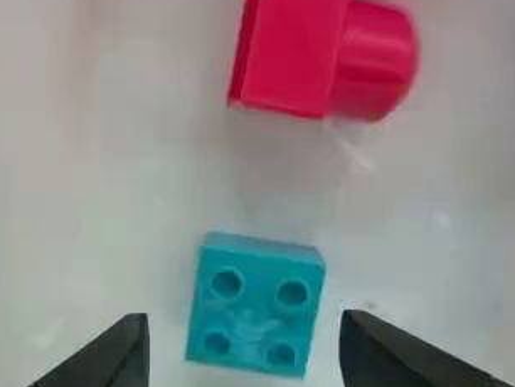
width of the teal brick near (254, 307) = 3.2 centimetres
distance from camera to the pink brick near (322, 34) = 11.3 centimetres
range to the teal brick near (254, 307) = 14.4 centimetres
